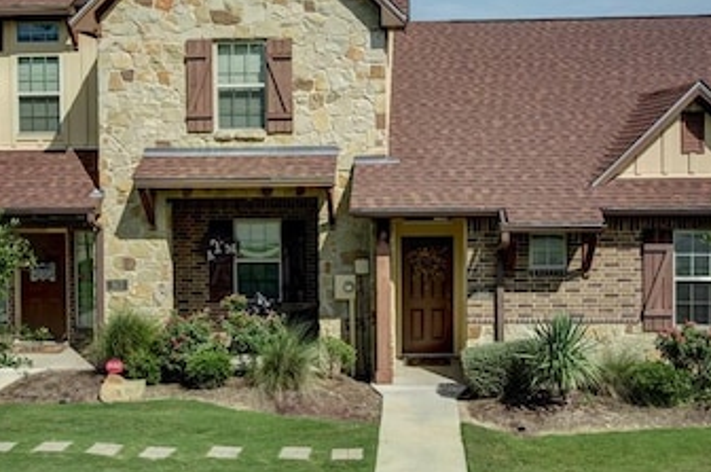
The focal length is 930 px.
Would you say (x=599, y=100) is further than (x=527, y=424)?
Yes

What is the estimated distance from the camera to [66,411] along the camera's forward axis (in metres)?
15.6

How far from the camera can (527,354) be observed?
15777 millimetres

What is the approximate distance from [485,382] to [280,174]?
527cm

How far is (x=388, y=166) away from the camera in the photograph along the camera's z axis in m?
18.0

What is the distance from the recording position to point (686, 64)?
69.2 ft

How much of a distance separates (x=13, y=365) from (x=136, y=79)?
10.1m

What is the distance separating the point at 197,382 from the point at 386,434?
399cm

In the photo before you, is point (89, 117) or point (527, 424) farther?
point (89, 117)

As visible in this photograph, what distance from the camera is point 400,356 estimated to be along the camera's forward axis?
19.1 meters

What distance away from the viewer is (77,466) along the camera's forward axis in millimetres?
12792

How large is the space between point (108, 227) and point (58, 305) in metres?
2.87

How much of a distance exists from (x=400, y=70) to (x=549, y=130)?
12.5ft

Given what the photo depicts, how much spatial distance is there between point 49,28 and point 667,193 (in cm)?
1309

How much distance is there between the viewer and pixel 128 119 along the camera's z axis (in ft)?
59.3

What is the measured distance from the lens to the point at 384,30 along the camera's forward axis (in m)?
17.7

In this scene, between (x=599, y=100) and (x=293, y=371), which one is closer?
(x=293, y=371)

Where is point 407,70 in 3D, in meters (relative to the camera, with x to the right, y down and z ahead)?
(1.19, -3.78, 21.06)

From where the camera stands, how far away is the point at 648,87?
66.9 ft

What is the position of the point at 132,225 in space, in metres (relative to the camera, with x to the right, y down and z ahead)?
(-4.40, -0.22, 18.30)

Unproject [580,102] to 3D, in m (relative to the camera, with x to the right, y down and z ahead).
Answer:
(4.90, -2.90, 20.09)
